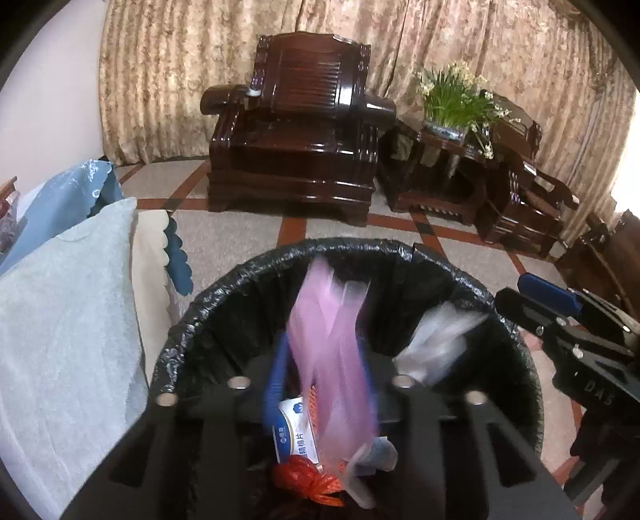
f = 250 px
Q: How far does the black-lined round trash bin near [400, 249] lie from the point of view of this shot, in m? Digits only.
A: 0.251
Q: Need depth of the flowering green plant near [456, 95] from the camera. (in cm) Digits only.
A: 86.6
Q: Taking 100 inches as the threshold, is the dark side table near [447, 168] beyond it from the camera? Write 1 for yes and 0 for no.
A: 0
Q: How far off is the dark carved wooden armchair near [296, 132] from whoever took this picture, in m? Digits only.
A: 1.124
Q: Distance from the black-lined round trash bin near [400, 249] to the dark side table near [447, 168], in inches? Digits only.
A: 72.7
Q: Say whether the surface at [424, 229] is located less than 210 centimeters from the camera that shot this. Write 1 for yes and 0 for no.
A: 1
